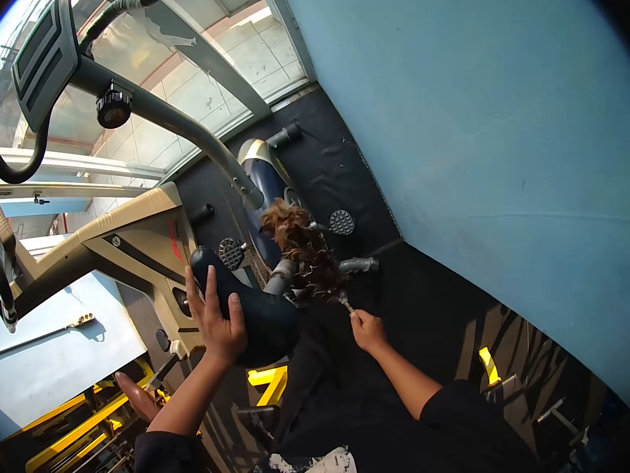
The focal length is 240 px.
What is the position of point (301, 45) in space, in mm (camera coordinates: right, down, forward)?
(-48, -810, 793)

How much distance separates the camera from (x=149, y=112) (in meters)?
0.391

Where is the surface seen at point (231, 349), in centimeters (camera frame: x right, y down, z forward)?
(-13.3, 18.0, 34.3)

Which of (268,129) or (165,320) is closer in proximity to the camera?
(165,320)

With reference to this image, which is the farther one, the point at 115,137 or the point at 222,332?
the point at 115,137

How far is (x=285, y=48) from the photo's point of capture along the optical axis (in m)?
1.118

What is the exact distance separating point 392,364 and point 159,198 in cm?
120.5

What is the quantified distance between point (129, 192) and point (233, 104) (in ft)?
2.662

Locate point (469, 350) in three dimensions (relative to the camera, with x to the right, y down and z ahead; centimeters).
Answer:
(94.6, 68.1, 113.0)

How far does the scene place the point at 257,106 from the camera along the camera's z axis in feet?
3.554

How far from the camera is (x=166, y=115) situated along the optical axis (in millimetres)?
435

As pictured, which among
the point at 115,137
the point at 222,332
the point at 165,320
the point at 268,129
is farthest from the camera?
the point at 115,137

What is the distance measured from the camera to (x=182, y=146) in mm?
1266

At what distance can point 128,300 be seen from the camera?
1525 mm

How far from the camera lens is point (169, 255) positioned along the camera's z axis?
3.339 feet

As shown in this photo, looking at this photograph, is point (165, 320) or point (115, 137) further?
point (115, 137)

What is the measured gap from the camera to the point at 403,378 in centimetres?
40.3

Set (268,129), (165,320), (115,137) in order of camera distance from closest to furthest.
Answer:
(165,320) → (268,129) → (115,137)

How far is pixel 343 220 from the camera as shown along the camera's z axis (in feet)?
3.410

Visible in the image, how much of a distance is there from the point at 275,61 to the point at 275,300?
1368 mm

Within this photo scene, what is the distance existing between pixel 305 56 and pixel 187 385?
48.16 inches

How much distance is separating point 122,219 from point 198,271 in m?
0.736

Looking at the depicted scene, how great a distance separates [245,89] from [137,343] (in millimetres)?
1961
